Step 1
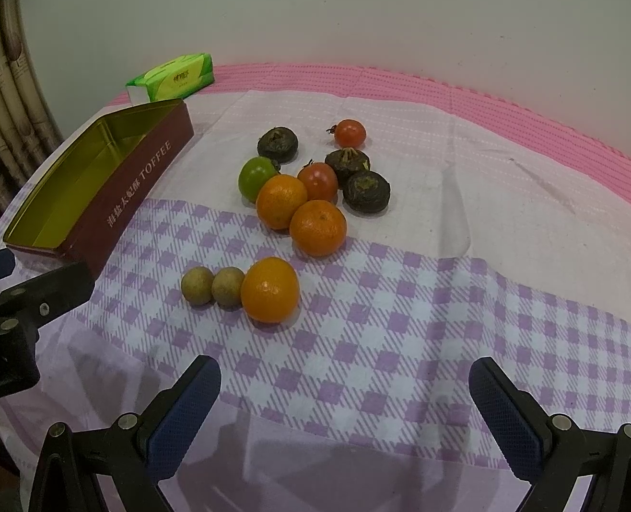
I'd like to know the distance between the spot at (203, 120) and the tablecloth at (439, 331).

Best guess: 0.382 m.

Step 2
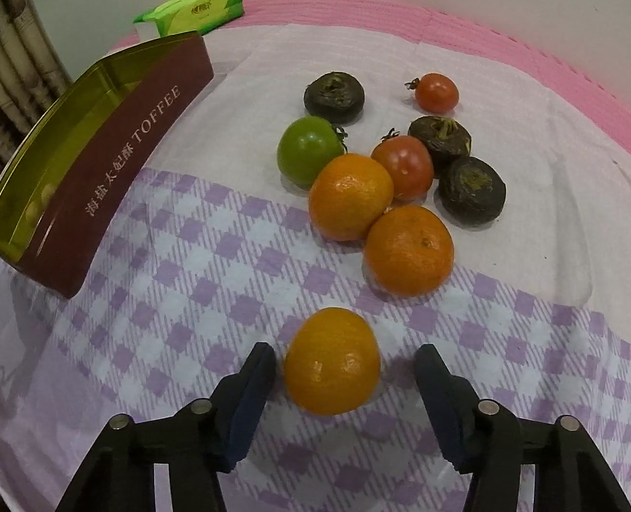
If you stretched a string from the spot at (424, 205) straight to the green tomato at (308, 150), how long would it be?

About 0.069 m.

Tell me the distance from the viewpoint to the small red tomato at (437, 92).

Its depth is about 0.166 m.

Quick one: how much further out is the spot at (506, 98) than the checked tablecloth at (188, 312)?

I'd say 0.056 m.

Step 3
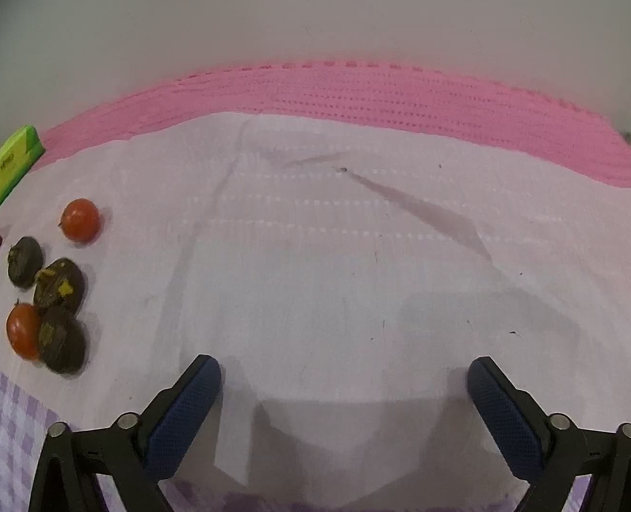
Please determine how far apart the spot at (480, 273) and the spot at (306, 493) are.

About 0.129 m, straight-line.

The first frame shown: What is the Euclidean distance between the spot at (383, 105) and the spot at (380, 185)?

Close to 0.196 m.

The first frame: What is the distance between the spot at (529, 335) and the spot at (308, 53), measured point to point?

Estimated: 0.553 m.

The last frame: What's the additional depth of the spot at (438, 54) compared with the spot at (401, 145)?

0.075 m more distance.

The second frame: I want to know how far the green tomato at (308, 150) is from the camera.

It's 0.136 m away.

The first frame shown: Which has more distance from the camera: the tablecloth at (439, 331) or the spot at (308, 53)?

The spot at (308, 53) sits farther back.

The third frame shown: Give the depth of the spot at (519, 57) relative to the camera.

About 0.239 m from the camera.

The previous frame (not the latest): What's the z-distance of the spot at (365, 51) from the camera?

0.230 m or so.

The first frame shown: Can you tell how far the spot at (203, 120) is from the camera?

It's about 0.358 m away.

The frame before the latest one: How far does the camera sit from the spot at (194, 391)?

About 0.119 m.

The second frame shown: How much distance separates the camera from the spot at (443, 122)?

Around 0.146 m.

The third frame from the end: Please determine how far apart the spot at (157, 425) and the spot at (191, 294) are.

That's roughly 0.127 m.

